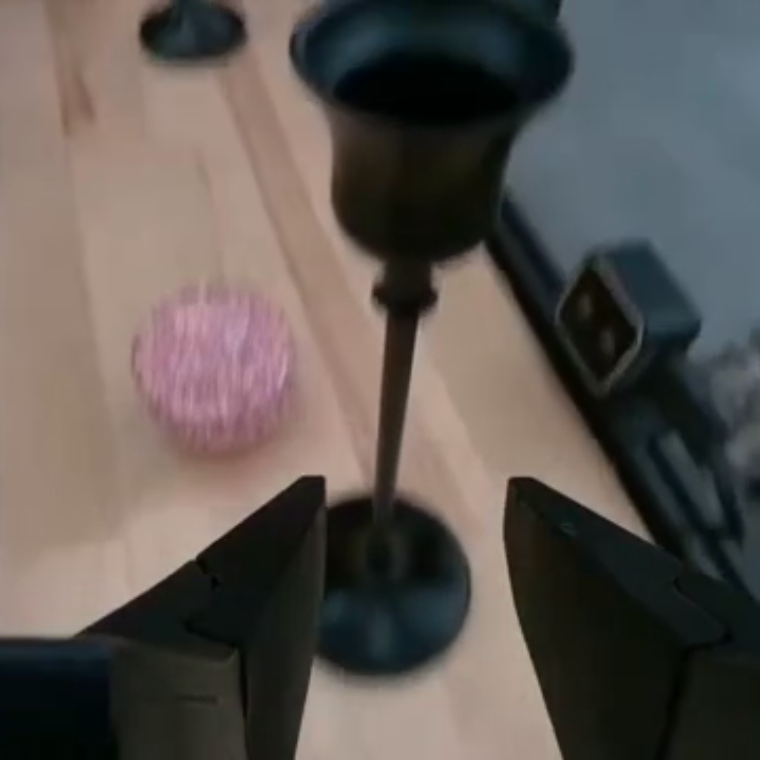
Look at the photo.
Q1. which direction should the robot hand go, and how much, to face the black candle stick holder near (x=431, y=72) straight on
(in cm)
A1. Right: 0.1 cm, then up: 6.4 cm.

